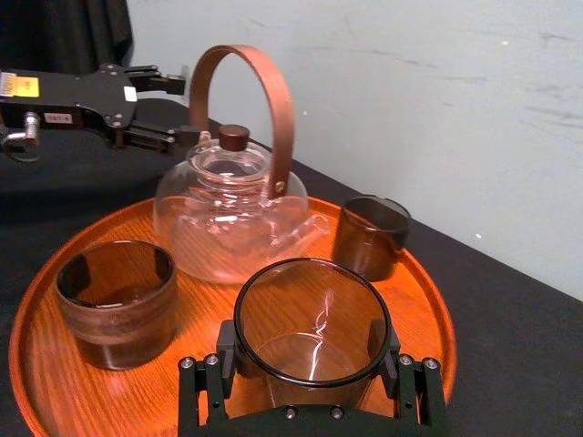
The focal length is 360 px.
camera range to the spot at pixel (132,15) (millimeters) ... 804
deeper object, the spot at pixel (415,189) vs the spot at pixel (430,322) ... spot at pixel (415,189)
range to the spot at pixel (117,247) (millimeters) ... 253
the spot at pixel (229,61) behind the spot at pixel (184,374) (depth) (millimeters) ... 483
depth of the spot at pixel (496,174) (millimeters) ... 387
